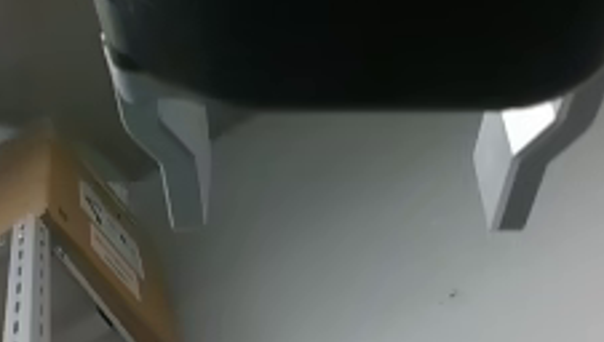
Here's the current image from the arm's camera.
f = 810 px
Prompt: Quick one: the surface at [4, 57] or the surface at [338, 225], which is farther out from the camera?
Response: the surface at [4, 57]

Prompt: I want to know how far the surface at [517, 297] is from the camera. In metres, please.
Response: approximately 1.28 meters

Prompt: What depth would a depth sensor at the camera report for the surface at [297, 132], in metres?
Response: approximately 2.13 meters

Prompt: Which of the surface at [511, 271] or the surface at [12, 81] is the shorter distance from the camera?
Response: the surface at [511, 271]

